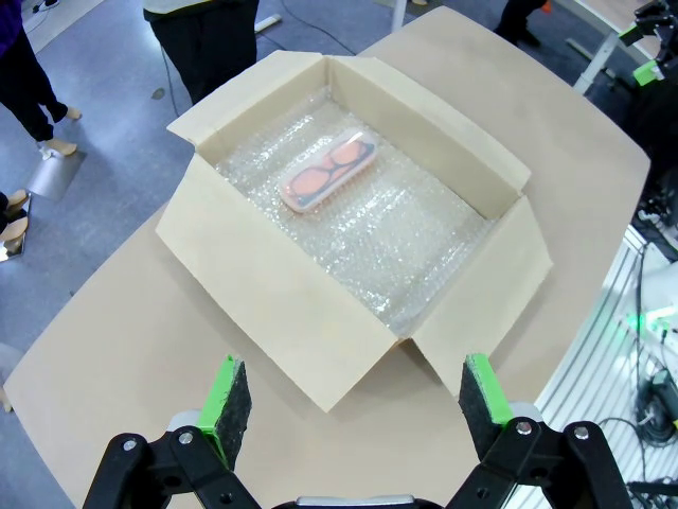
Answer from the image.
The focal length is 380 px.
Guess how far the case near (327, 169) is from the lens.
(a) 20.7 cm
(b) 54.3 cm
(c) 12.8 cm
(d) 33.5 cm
b
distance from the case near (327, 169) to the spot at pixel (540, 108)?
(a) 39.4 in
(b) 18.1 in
b
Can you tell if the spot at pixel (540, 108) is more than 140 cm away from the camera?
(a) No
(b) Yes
a
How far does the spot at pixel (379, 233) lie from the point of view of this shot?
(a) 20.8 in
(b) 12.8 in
a
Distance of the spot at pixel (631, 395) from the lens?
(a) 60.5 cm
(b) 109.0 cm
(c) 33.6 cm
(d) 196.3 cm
a
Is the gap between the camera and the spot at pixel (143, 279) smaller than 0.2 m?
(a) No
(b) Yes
a
